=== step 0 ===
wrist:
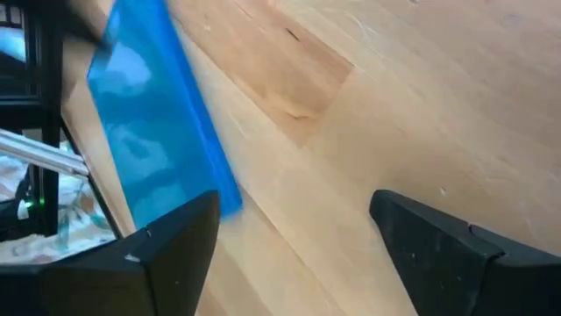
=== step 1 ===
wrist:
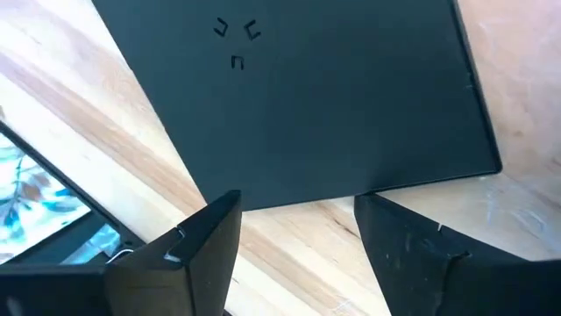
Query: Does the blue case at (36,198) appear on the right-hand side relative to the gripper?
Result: No.
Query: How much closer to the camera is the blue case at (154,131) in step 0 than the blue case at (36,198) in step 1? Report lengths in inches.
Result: 1.8 in.
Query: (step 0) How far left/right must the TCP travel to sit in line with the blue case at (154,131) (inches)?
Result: Left by 3.5 in.
